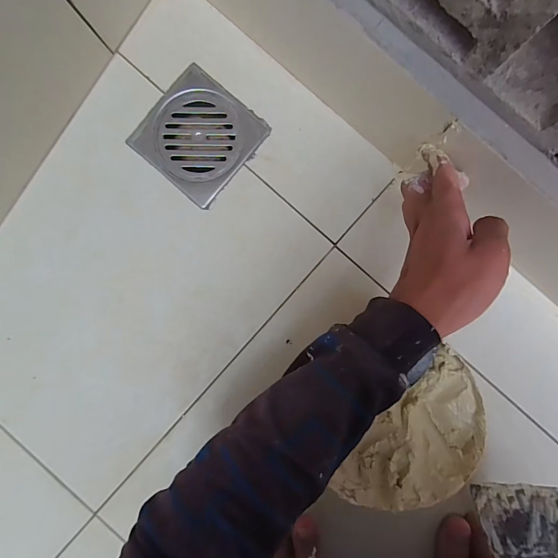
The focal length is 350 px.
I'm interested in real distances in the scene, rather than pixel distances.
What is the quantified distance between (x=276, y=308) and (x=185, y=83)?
27.0 cm

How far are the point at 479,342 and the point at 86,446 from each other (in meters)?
0.453

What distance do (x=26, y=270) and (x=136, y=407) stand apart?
0.646ft

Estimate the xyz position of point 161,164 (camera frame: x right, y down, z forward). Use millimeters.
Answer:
(-132, -129, 394)

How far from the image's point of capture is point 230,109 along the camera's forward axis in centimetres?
38.9

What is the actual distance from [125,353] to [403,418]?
0.311 metres

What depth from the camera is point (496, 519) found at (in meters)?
0.338

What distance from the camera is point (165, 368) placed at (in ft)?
1.320

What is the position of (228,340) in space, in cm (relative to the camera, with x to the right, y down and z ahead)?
(-5.5, 6.8, 39.5)

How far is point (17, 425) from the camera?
419 mm

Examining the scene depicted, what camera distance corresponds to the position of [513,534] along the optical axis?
33.3 cm

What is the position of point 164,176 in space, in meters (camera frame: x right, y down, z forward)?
(-0.128, -0.114, 0.394)

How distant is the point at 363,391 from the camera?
231mm

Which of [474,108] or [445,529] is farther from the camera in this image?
[445,529]

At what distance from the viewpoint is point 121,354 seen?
1.329ft

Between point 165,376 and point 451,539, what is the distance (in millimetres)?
353

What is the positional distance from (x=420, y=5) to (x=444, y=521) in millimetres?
484

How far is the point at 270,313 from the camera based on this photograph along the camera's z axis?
0.392 m

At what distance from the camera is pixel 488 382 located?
387 mm

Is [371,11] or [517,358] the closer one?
[371,11]

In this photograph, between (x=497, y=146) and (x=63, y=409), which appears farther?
(x=63, y=409)
